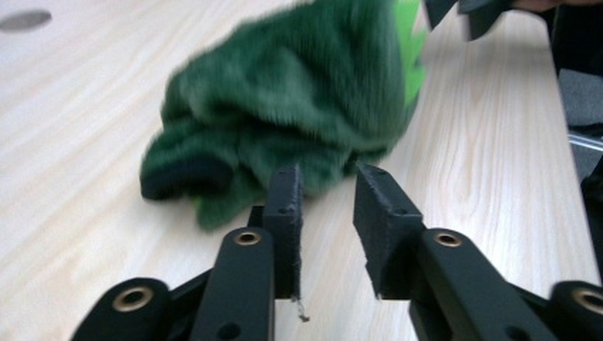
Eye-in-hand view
the depth at the spot at <66, 44>? Report lengths in centimeters. No need to be exact. Just the number.
29
the depth at the spot at <185, 152>? Report lengths in centimeters. No need to be exact. Just the number.
17
the depth at the spot at <216, 199>? Report lengths in centimeters. No need to be exact. Just the number.
18
the depth at the spot at <236, 215>? Report lengths in centimeters. No need to be exact. Just the number.
18
the depth at the spot at <332, 296>? Report lengths in centimeters. No need to be exact. Just the number.
15
the depth at the spot at <141, 245>? Report lengths in centimeters. No need to be exact. Just the number.
17
